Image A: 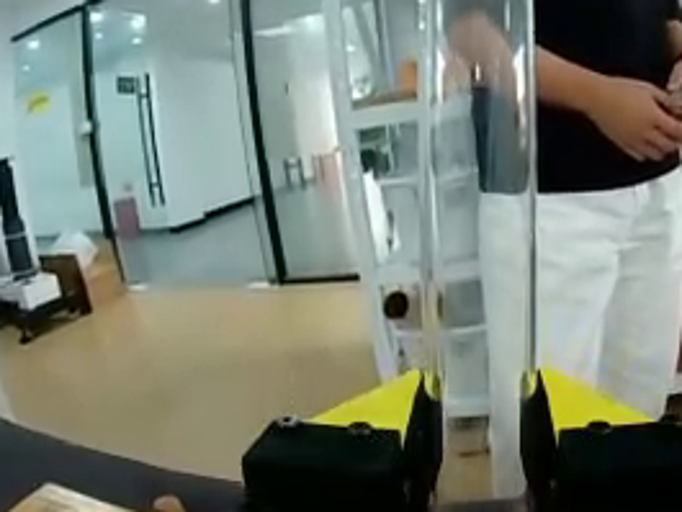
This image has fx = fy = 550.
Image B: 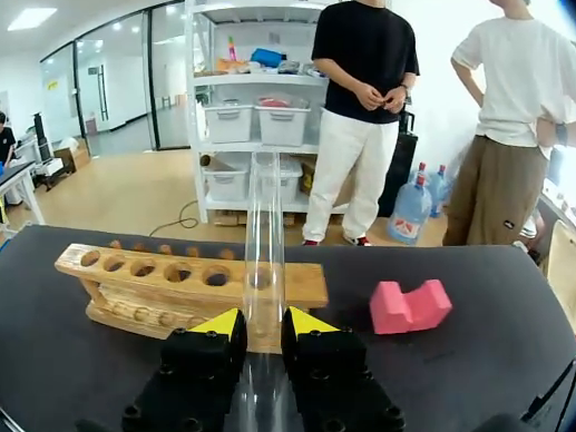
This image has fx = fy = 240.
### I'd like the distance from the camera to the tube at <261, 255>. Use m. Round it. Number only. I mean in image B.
0.1

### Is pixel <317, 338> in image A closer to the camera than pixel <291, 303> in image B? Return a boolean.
False

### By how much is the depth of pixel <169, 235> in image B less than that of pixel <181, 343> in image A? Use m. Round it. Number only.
1.3

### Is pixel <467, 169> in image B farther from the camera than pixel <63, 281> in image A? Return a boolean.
False

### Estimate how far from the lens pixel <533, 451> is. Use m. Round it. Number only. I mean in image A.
0.1

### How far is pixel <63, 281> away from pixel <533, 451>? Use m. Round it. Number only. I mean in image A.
4.0

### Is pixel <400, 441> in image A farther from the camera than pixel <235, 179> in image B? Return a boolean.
False

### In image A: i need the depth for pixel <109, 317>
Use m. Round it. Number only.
3.4

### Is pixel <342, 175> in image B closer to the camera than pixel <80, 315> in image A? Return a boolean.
True

